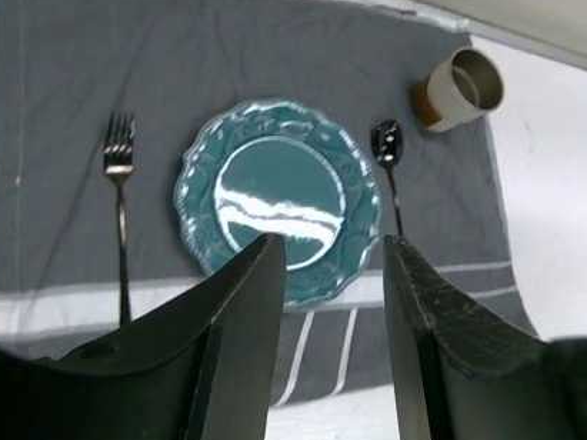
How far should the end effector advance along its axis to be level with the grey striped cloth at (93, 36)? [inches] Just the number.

13.4

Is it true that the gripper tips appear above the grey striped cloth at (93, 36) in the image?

no

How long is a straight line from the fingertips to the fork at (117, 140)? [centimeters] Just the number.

39.6

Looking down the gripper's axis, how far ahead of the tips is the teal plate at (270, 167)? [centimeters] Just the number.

27.6

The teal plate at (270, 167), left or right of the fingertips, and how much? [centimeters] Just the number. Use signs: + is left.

+7.3

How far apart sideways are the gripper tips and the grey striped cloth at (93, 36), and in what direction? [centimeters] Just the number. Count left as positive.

+22.8

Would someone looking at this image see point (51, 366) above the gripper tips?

no

